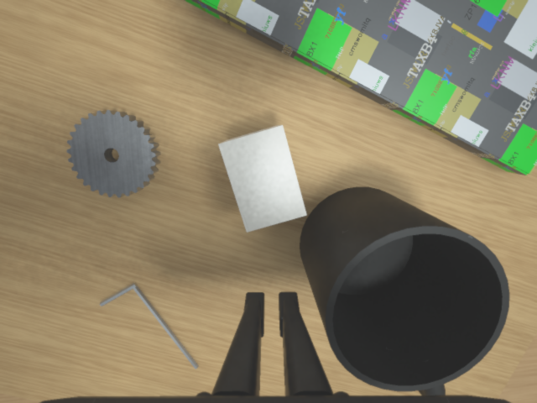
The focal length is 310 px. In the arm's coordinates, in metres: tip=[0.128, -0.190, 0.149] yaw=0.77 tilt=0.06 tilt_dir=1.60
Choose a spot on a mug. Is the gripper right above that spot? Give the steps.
Mug: at (401, 290)
Spot straight below the gripper: (268, 259)
Offset right in the picture ~ 0.082 m
Offset up in the picture ~ -0.015 m
Picture right, in the arm's axes = (cos(yaw), sin(yaw)) = (cos(0.77), sin(0.77)) = (0.718, 0.696)
Picture up, in the arm's axes = (-sin(yaw), cos(yaw)) = (-0.696, 0.718)
Move = offset right * picture right + offset up * picture up = 0.082 * (0.718, 0.696) + (-0.015) * (-0.696, 0.718) = (0.069, 0.046) m
Target = tip + move = (0.128, -0.190) + (0.069, 0.046) = (0.197, -0.144) m
Distance to move = sqrt(0.069**2 + 0.046**2) = 0.083 m
Lined up (within 0.02 m)? 0.083 >= 0.02, so no
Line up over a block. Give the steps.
Block: at (263, 178)
Spot straight below the gripper: (268, 259)
Offset right in the picture ~ -0.004 m
Offset up in the picture ~ 0.061 m
Picture right, in the arm's axes = (cos(yaw), sin(yaw)) = (cos(0.77), sin(0.77)) = (0.718, 0.696)
Picture up, in the arm's axes = (-sin(yaw), cos(yaw)) = (-0.696, 0.718)
Move = offset right * picture right + offset up * picture up = -0.004 * (0.718, 0.696) + 0.061 * (-0.696, 0.718) = (-0.045, 0.041) m
Target = tip + move = (0.128, -0.190) + (-0.045, 0.041) = (0.083, -0.149) m
Distance to move = sqrt((-0.045)**2 + 0.041**2) = 0.061 m
Lined up before the move (within 0.02 m)? 0.061 >= 0.02, so no
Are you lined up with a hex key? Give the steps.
Hex key: at (154, 314)
Spot straight below the gripper: (268, 259)
Offset right in the picture ~ -0.075 m
Offset up in the picture ~ -0.036 m
Picture right, in the arm's axes = (cos(yaw), sin(yaw)) = (cos(0.77), sin(0.77)) = (0.718, 0.696)
Picture up, in the arm's axes = (-sin(yaw), cos(yaw)) = (-0.696, 0.718)
Move = offset right * picture right + offset up * picture up = -0.075 * (0.718, 0.696) + (-0.036) * (-0.696, 0.718) = (-0.029, -0.078) m
Target = tip + move = (0.128, -0.190) + (-0.029, -0.078) = (0.099, -0.268) m
Distance to move = sqrt((-0.029)**2 + (-0.078)**2) = 0.083 m
Lined up (within 0.02 m)? 0.083 >= 0.02, so no
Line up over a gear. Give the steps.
Gear: at (100, 156)
Spot straight below the gripper: (268, 259)
Offset right in the picture ~ -0.093 m
Offset up in the picture ~ 0.068 m
Picture right, in the arm's axes = (cos(yaw), sin(yaw)) = (cos(0.77), sin(0.77)) = (0.718, 0.696)
Picture up, in the arm's axes = (-sin(yaw), cos(yaw)) = (-0.696, 0.718)
Move = offset right * picture right + offset up * picture up = -0.093 * (0.718, 0.696) + 0.068 * (-0.696, 0.718) = (-0.114, -0.016) m
Target = tip + move = (0.128, -0.190) + (-0.114, -0.016) = (0.014, -0.206) m
Distance to move = sqrt((-0.114)**2 + (-0.016)**2) = 0.115 m
Lined up before the move (within 0.02 m)? 0.115 >= 0.02, so no
